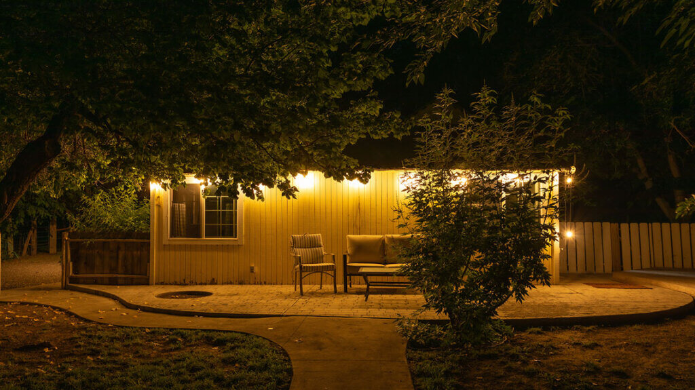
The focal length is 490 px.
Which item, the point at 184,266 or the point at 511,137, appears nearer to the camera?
the point at 511,137

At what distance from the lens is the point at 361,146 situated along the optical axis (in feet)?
58.3

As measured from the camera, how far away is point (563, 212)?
491cm

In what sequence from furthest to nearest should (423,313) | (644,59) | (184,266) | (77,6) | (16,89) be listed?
(644,59), (184,266), (423,313), (16,89), (77,6)

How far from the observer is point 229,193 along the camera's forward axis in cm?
498

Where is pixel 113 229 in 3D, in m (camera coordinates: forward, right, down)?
(9.64, -4.62, 0.68)

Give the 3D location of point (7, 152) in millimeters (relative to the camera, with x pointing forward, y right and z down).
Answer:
(6969, -4839, -599)

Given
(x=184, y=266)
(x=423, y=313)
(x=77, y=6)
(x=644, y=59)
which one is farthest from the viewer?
(x=644, y=59)

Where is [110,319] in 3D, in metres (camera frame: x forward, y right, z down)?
(6.44, -3.12, 1.64)

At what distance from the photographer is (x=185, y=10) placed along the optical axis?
4.41 m

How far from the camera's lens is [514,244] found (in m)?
4.73

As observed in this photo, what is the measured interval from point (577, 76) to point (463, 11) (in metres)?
10.1

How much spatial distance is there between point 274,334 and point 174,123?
2.61 m

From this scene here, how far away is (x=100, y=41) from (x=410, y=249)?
12.5 ft

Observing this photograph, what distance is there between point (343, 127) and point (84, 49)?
2.63 meters

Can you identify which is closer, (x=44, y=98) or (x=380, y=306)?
(x=44, y=98)

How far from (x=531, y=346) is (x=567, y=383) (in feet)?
3.80

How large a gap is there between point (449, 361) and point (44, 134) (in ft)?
16.1

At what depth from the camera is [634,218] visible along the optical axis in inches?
711

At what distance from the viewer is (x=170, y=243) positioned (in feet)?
31.0

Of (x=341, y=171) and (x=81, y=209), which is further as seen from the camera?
(x=81, y=209)

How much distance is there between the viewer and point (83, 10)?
4.73 metres

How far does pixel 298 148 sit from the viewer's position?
577cm
